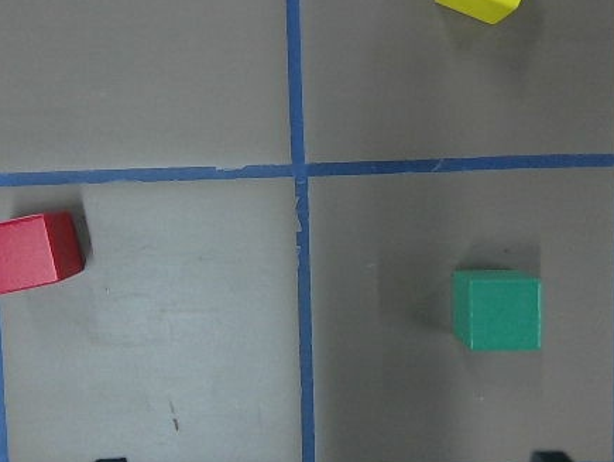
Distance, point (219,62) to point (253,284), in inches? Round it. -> It's about 7 in.
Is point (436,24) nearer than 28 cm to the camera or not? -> No.
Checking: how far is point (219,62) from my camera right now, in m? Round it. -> Looks like 0.49 m.
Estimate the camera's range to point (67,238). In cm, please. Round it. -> I'd estimate 47 cm.
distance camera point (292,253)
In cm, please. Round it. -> It's roughly 50 cm from the lens.
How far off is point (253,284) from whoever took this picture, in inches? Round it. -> Close to 20 in.
